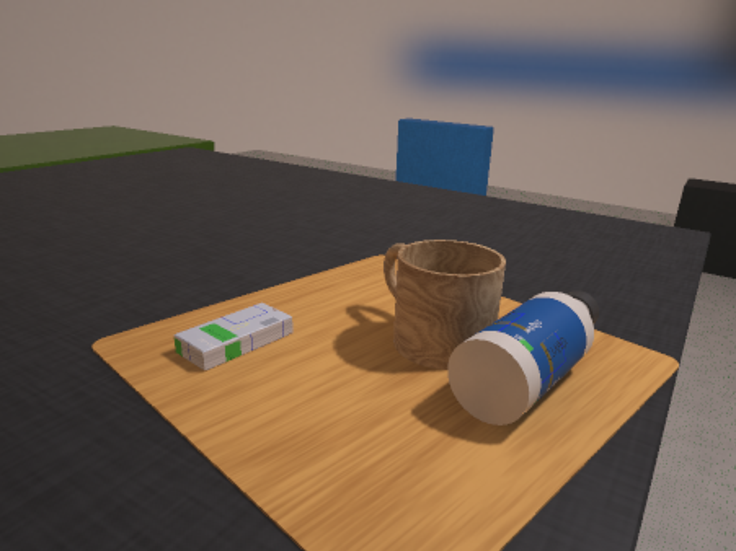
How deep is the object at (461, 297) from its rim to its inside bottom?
approx. 67 mm
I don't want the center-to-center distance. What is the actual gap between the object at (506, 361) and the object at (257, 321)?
approx. 139 mm
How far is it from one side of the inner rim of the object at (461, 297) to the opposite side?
approx. 70 mm
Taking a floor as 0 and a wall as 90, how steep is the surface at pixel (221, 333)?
approx. 1 degree
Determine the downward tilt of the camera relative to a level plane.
approx. 21 degrees
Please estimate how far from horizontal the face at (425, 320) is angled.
approx. 90 degrees
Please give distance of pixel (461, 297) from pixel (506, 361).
approx. 68 mm
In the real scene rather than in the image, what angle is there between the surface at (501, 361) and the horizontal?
approx. 89 degrees
